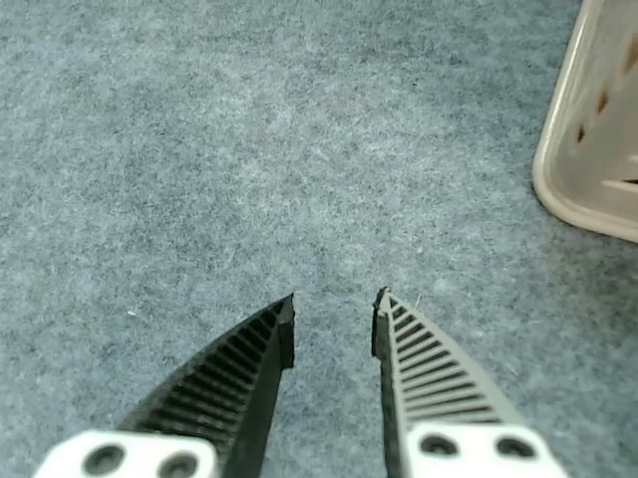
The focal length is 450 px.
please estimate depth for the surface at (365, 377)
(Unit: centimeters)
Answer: 13.9
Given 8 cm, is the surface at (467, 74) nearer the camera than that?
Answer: no
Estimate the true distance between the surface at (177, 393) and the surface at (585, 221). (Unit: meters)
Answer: 0.127
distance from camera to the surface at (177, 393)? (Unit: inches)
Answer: 3.4
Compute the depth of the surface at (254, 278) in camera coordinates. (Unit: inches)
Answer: 6.1
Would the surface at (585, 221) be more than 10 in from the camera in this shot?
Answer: no
